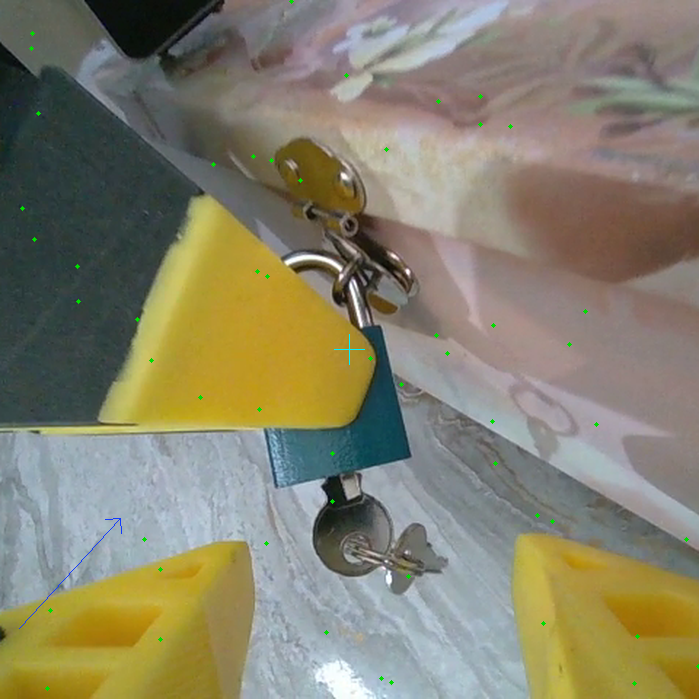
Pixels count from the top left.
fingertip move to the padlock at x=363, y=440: left by 0.003 m / up by 0.011 m / forward by 0.020 m
